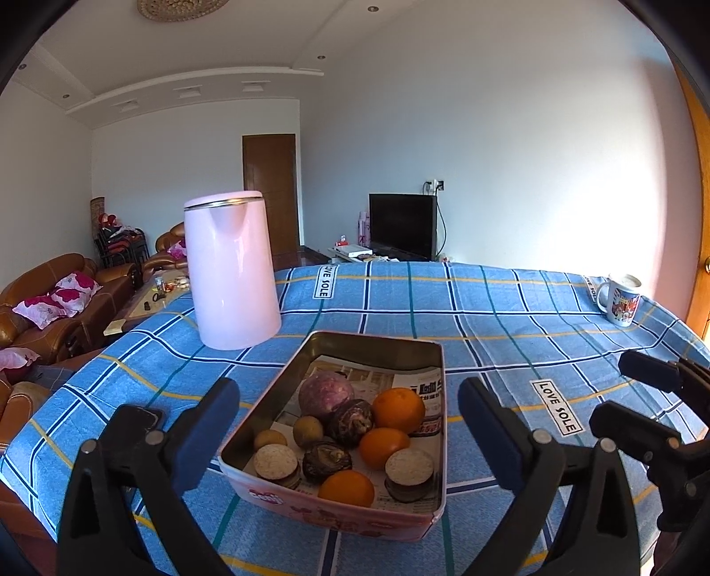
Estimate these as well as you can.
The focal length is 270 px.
### If I drew a straight line from the purple round fruit near x=326, y=392 to the pink metal tin near x=331, y=516, how long would it be in cm? Tell me briefly.
Best guess: 10.7 centimeters.

### If I drew a straight line from the pink kettle near x=231, y=270 to the spot at pixel x=130, y=357, how long would it be in cm? Tell me briefly.
Best guess: 19.0 centimeters.

### If I drew a straight line from the spot at pixel x=291, y=185 to the dark phone near x=138, y=419, how long would it be in cm? Tell me briefly.
Best guess: 450.1 centimeters.

### If I drew a straight line from the spot at pixel x=136, y=269 to the spot at pixel x=258, y=381, how long would it be in cm? Tell me briefly.
Best guess: 348.3 centimeters.

### If I drew a straight line from the spot at pixel x=181, y=259 to the spot at pixel x=259, y=433, how long would it be in cm? Tell me briefly.
Best guess: 324.3 centimeters.

### How far back from the lens is the pink kettle near x=231, y=270 in cm? Tell me briefly.
Roughly 33.0 centimeters from the viewpoint.

### Looking at this photo, what's the depth of the pink metal tin near x=331, y=516 in cm? Tell me briefly.
Maybe 12.7 centimeters.

